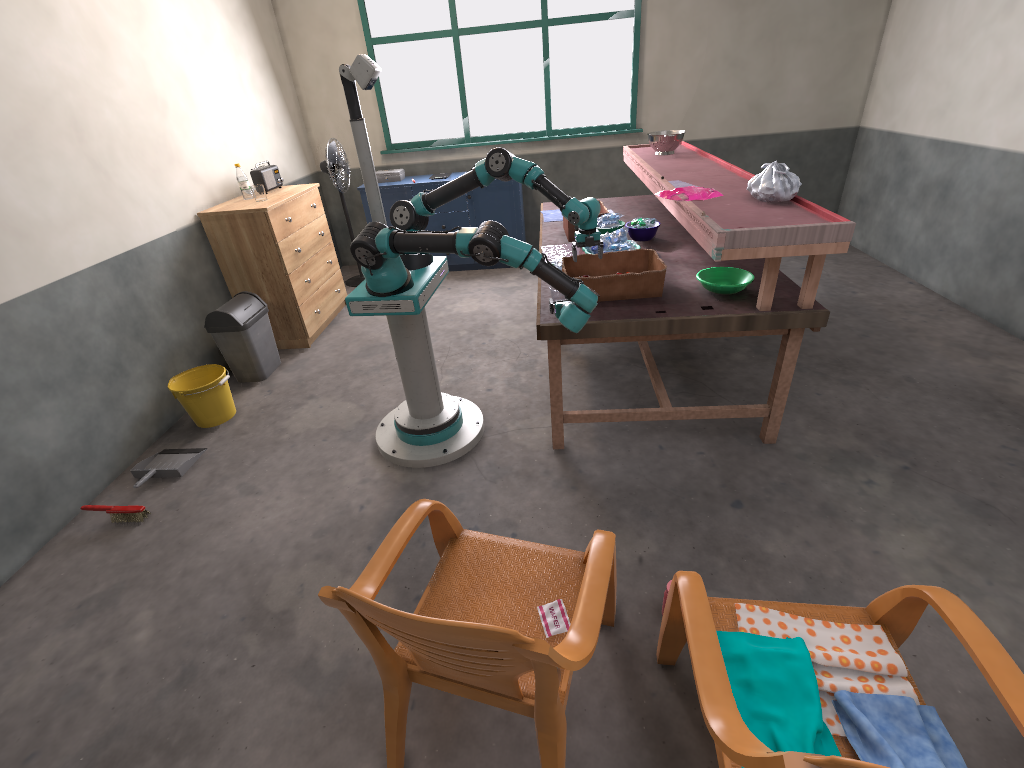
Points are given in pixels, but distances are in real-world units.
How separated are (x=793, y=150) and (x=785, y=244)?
3.420 metres

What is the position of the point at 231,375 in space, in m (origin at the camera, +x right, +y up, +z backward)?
(-1.821, 0.055, -3.190)

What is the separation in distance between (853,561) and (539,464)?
119.3cm

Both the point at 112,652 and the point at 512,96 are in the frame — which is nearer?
the point at 112,652

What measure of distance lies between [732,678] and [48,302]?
284.2 centimetres

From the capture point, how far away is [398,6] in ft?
12.672

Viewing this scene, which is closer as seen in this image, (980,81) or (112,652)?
(112,652)

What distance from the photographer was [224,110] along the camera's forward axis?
328.6cm

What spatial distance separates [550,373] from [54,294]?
2.166 m

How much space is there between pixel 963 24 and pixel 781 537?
3.587 metres

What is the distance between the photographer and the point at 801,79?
3971mm

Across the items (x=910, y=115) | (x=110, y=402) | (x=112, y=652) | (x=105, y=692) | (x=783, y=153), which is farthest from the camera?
(x=783, y=153)

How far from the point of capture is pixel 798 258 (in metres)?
4.136

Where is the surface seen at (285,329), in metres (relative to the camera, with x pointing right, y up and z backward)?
(-1.557, 0.375, -3.376)

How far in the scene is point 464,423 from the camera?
8.029 ft

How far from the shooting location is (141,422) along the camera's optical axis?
2537 mm

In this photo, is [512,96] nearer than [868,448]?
No

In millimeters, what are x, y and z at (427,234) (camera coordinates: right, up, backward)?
(-283, 501, -1645)

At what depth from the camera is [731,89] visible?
403.5 cm

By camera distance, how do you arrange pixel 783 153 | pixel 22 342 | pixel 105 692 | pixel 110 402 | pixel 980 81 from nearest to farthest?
1. pixel 105 692
2. pixel 22 342
3. pixel 110 402
4. pixel 980 81
5. pixel 783 153

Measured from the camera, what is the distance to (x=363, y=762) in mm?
1283

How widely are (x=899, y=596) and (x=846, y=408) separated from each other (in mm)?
1514

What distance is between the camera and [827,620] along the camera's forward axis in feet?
3.828
